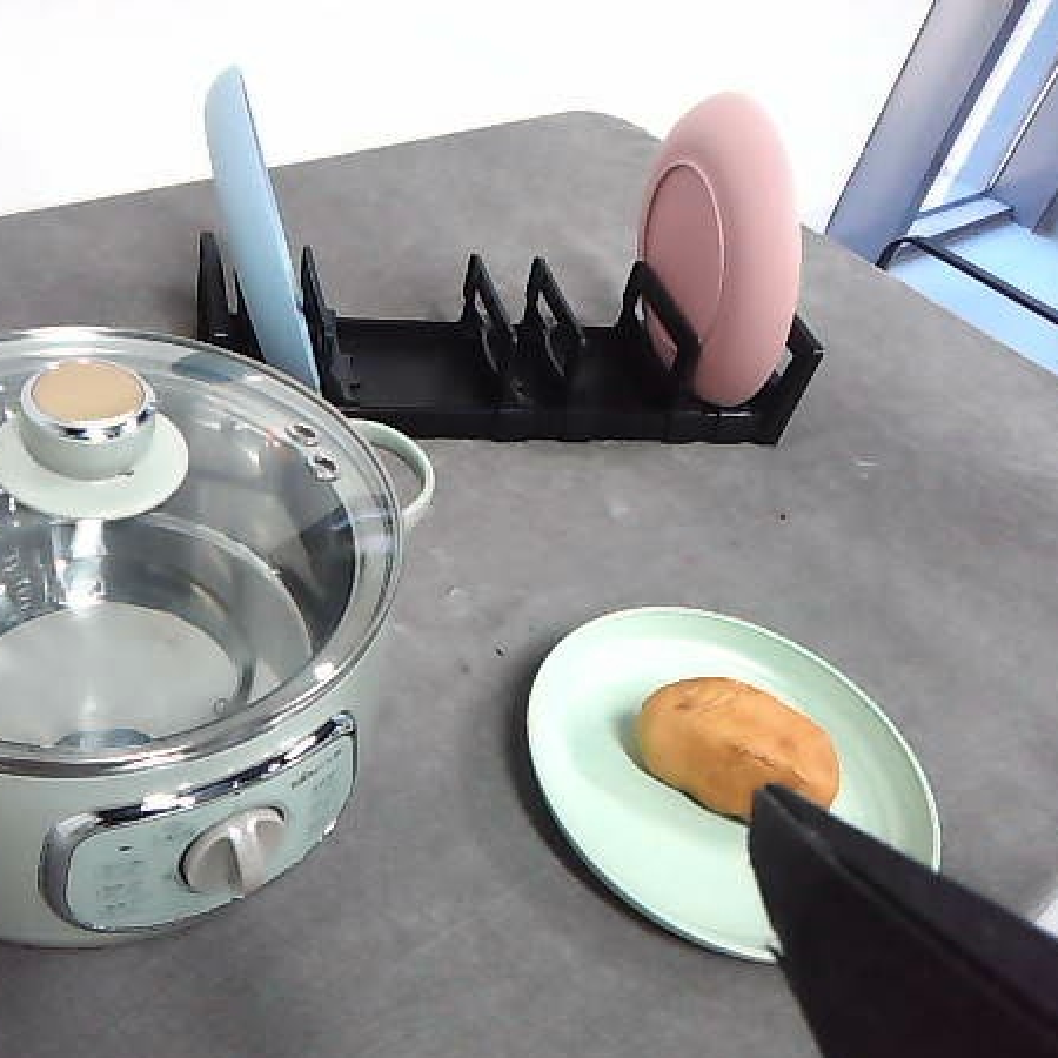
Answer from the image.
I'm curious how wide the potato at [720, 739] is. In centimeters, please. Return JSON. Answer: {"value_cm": 6.1}
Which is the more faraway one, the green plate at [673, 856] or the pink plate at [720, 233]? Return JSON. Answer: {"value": "pink plate"}
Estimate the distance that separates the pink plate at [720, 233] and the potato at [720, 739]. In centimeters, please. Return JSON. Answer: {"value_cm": 32.3}
